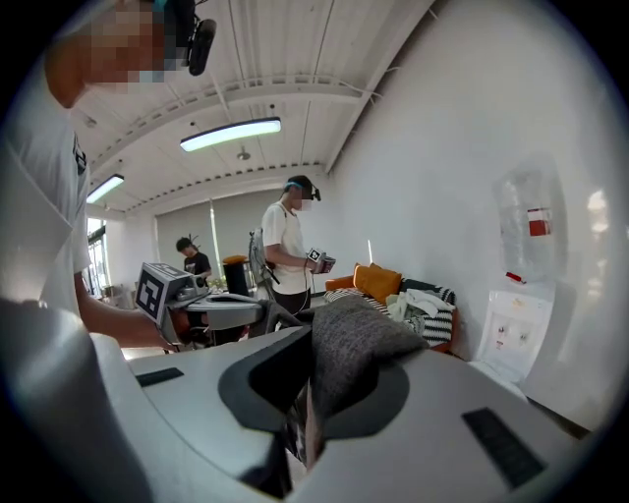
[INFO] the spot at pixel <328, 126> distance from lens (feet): 5.9
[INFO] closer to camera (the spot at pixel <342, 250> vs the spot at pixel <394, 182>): spot at pixel <394, 182>
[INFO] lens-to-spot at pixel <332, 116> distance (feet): 5.3
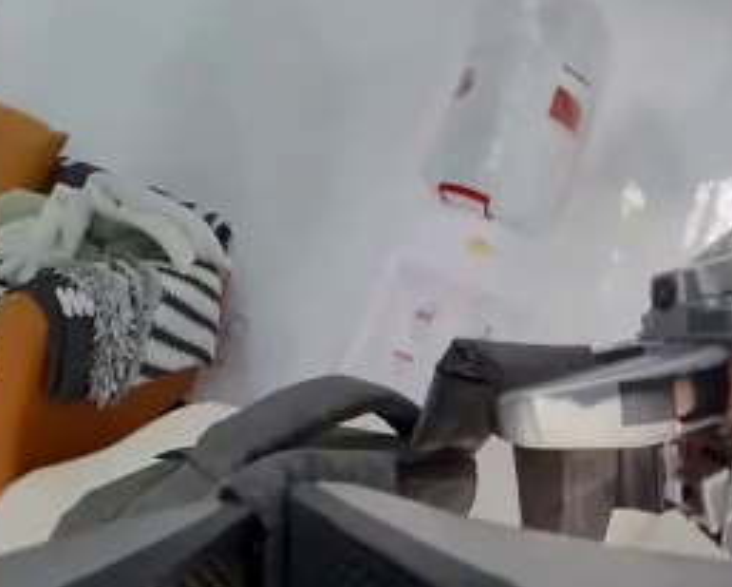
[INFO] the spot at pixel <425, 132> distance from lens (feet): 3.2
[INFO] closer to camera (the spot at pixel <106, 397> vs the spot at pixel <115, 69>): spot at pixel <106, 397>
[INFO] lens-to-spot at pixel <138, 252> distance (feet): 2.4
